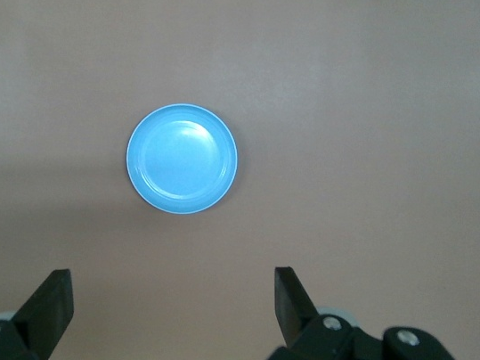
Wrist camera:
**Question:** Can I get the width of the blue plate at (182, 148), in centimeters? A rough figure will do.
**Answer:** 20 centimeters.

